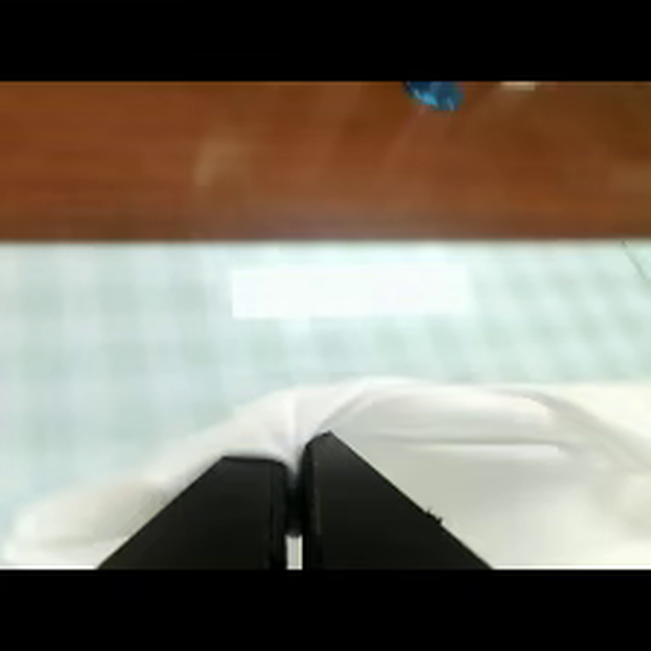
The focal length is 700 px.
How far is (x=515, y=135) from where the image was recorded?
7.885ft

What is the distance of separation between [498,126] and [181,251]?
1.888m

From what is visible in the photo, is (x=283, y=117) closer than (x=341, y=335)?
No

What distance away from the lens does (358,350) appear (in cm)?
81.2

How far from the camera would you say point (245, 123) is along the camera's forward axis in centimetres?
201.6

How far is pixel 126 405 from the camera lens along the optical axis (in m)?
0.684

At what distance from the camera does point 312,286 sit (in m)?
0.848

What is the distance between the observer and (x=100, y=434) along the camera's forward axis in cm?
65.9

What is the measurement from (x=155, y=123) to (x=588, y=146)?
1.550 metres

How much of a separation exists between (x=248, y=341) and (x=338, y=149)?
142.7 centimetres

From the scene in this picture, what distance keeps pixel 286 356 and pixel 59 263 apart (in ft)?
0.875

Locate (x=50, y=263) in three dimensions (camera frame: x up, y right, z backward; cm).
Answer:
(8.0, -27.3, -75.4)

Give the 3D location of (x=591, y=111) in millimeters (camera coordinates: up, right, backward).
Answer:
(856, 1095, -2652)

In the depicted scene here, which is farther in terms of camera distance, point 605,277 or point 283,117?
point 283,117

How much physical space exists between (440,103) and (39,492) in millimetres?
2104

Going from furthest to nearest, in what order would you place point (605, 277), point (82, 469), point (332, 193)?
point (332, 193) → point (605, 277) → point (82, 469)

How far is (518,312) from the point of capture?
3.057ft

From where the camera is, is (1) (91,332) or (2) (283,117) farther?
(2) (283,117)

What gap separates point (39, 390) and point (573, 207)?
200.2 cm

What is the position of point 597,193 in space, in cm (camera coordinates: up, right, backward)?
(48.2, 98.7, -234.2)

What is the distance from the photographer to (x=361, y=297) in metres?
0.862

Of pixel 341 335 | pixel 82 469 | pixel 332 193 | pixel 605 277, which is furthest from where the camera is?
pixel 332 193

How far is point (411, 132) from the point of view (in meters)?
2.234
